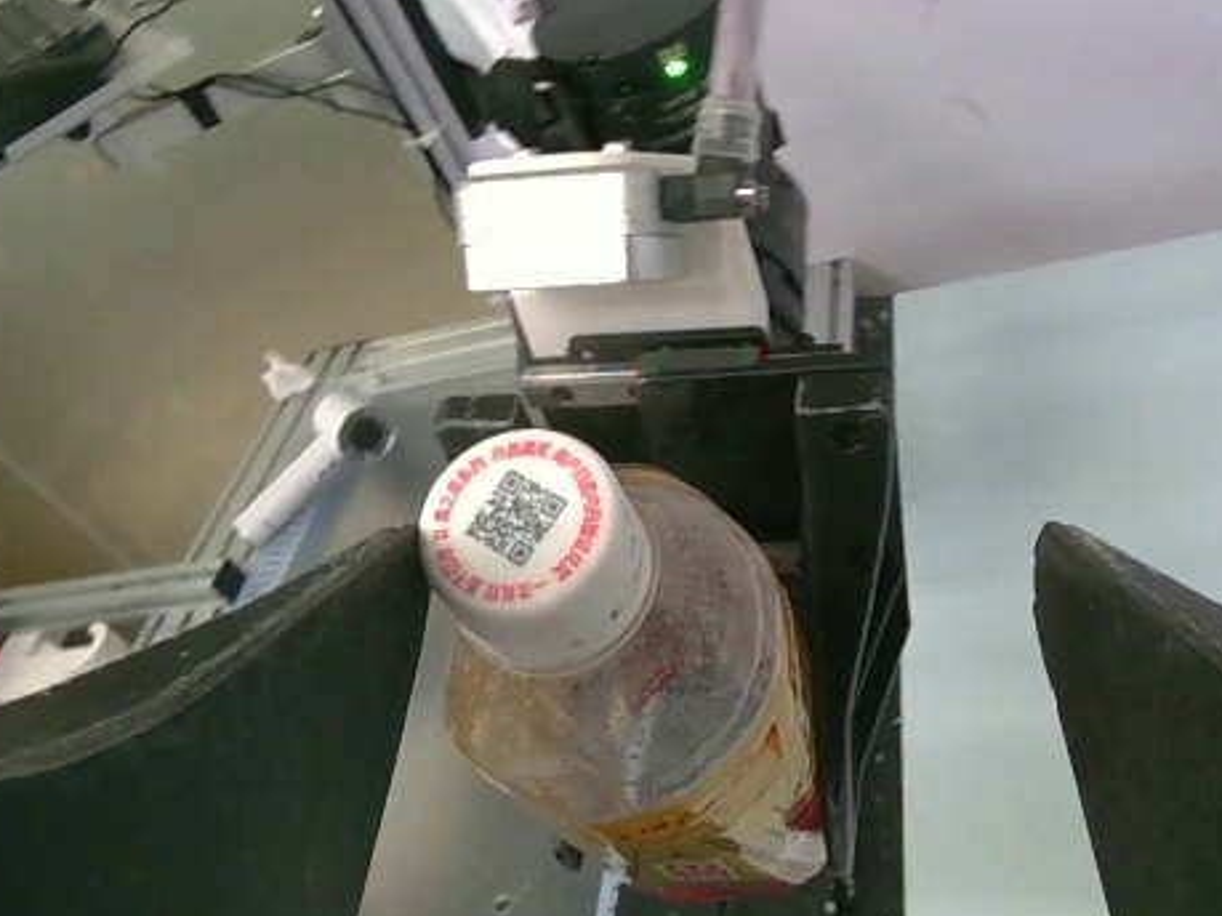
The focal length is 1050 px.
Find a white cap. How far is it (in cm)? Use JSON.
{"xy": [533, 544], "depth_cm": 14.8}
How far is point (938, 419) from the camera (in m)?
0.737
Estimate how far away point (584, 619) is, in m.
0.149
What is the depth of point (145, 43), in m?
0.661
